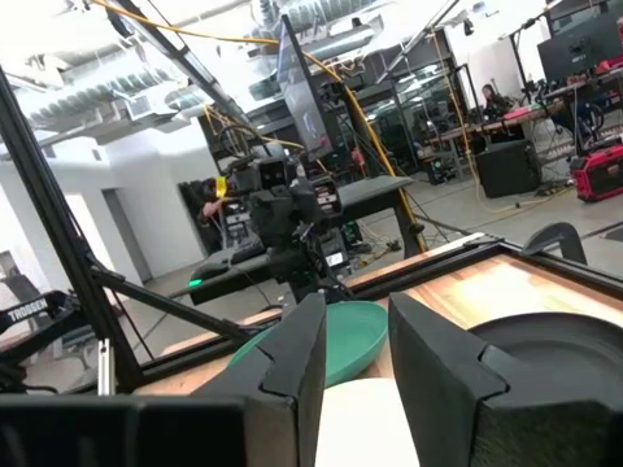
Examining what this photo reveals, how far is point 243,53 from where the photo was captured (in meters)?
4.65

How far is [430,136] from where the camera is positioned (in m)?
5.27

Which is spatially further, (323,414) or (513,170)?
(513,170)

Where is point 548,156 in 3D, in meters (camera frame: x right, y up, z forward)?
(2.506, 0.815, 4.366)

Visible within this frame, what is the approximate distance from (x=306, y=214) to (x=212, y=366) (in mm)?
343

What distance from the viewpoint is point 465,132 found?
4.70m

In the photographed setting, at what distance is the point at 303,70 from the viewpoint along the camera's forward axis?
133.6 centimetres

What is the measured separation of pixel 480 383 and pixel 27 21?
14.115 ft

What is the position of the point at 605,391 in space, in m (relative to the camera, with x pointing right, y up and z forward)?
(0.256, -0.137, 0.356)

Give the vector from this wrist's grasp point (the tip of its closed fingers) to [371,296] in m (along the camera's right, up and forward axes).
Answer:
(0.099, -0.098, 0.671)

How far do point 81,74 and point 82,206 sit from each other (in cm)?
145.6

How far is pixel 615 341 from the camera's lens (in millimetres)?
391

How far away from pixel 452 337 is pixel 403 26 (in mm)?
5652

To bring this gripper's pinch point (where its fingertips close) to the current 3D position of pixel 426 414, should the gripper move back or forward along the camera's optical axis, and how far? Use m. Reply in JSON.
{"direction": "back", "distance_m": 0.028}

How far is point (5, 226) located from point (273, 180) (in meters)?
4.32

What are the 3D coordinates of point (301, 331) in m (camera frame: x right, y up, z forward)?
(-0.002, -0.019, 0.082)

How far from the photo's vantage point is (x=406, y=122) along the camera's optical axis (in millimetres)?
5292

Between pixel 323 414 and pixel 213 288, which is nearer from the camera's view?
pixel 323 414

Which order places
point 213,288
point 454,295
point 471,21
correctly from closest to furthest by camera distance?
point 454,295
point 213,288
point 471,21

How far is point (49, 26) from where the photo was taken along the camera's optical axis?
137.07 inches

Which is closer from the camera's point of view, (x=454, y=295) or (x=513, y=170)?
(x=454, y=295)

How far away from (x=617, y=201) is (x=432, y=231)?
56.38 inches

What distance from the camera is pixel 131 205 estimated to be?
527.2cm

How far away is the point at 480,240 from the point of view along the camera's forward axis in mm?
826

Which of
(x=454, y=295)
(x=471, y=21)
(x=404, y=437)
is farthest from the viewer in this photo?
(x=471, y=21)

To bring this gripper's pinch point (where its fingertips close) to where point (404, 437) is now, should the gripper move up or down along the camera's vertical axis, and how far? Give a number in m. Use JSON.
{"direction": "down", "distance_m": 0.176}

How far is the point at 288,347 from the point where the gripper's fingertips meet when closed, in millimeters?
38
